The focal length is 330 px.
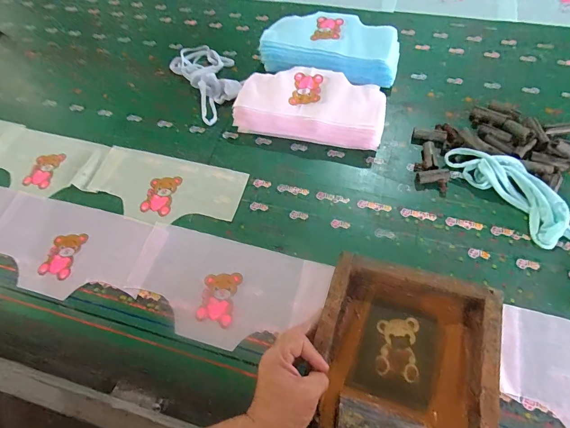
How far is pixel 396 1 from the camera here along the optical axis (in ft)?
2.949

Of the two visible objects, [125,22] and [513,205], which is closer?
[513,205]

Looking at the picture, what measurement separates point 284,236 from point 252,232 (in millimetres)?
59

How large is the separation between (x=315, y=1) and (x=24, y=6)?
965 millimetres

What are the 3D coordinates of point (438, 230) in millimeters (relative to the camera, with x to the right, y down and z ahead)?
(266, 28, 571)

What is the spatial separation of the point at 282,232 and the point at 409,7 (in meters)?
0.737

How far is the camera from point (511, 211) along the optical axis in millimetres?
576

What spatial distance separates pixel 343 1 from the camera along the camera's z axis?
941mm

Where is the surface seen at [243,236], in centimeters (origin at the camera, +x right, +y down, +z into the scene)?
(-7.6, 4.1, 60.0)

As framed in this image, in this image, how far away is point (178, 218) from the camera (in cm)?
62.0

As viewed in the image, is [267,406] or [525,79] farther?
[525,79]

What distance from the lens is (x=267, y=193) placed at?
0.633 metres

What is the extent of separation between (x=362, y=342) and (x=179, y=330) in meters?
0.285

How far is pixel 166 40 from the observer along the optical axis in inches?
35.80

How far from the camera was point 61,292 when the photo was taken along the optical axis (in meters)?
0.564

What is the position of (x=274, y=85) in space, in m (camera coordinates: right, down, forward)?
(-0.022, -0.268, 0.688)

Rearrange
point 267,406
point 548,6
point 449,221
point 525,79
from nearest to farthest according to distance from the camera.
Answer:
point 267,406, point 449,221, point 525,79, point 548,6

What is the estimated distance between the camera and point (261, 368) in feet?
1.369

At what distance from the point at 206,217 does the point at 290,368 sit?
0.316 meters

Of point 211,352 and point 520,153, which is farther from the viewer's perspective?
point 520,153

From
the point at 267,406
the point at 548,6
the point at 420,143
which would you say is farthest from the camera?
the point at 548,6

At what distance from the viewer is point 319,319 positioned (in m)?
0.471

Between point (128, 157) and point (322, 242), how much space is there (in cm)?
43.5
